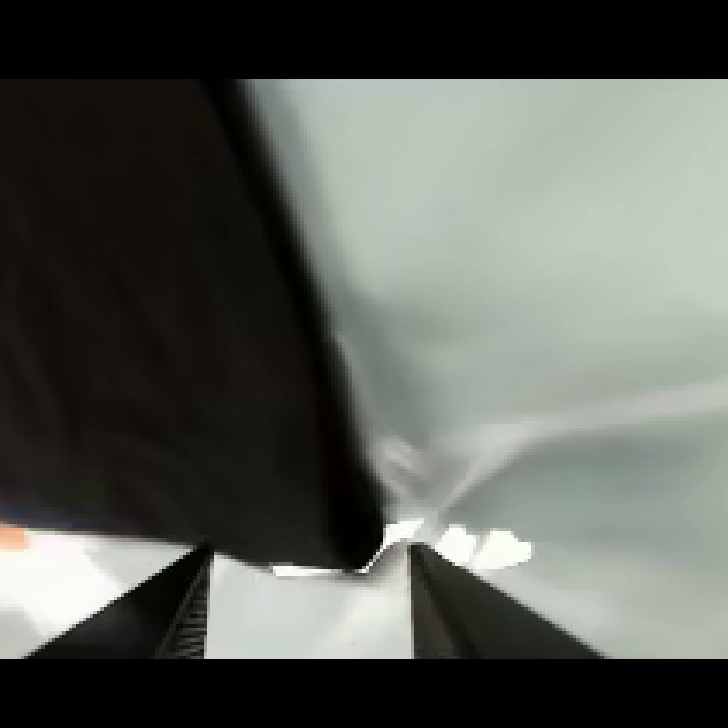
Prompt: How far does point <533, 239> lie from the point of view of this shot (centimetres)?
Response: 13.6 cm

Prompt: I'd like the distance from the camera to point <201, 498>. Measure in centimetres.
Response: 21.5 cm

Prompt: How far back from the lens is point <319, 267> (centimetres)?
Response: 15.9 cm

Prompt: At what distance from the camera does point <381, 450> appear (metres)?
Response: 0.174 m

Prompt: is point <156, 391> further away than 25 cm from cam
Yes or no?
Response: No

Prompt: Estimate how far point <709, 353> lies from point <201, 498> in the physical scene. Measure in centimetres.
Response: 13.7 cm

